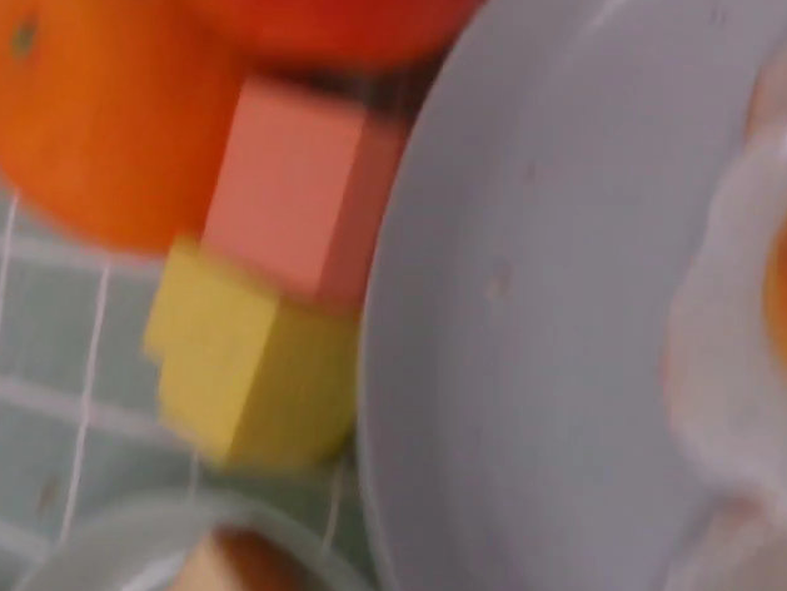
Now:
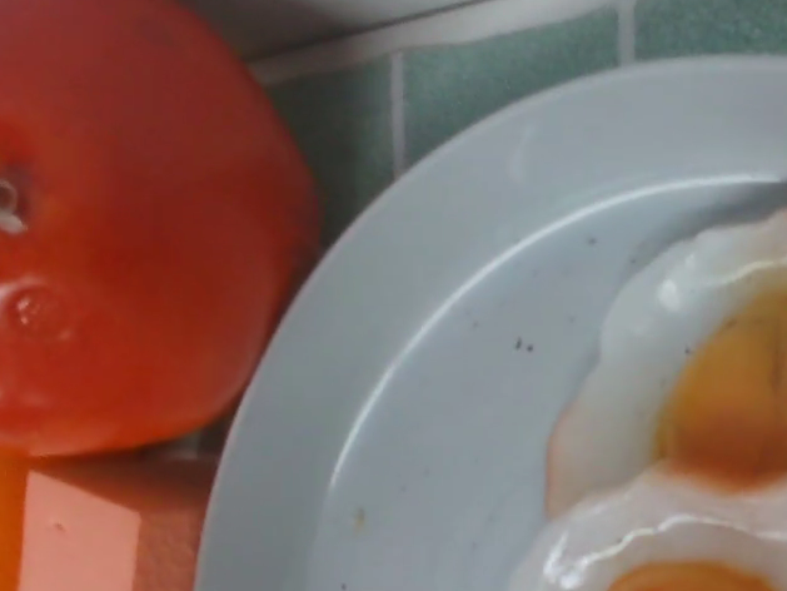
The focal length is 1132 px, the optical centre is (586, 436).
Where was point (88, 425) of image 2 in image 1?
[351, 18]
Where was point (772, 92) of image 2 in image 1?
out of view
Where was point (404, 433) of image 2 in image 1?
[598, 92]
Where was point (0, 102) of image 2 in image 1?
out of view
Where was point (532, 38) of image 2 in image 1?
out of view
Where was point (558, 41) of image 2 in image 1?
out of view
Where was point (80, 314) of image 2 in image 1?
out of view
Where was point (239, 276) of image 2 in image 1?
out of view
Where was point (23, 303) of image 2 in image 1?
out of view
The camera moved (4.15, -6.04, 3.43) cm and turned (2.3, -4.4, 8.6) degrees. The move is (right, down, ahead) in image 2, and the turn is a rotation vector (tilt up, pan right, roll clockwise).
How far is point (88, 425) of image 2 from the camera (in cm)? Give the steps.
In image 1: (351, 18)
Lens distortion: small
Corrected for the turn = (351, 18) rotated by (-2.3, 4.4, -8.6) degrees = (388, 107)
Disparity in y = 107 − 425 = -318 px
Pixels from centre = 107 − 436 = -329 px
Depth = (focal length × move down − pixels from centre × move ahead) / disparity = (1132 × (-6.04) − (-329) × 3.43) / (-318) = (-6837.28 − (-1128.47)) / (-318) = -5708.81 / (-318) = 18.0 cm
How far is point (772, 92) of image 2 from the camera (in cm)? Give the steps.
In image 1: out of view, so can't triangulate
Depth by eye ≈ 14.1 cm
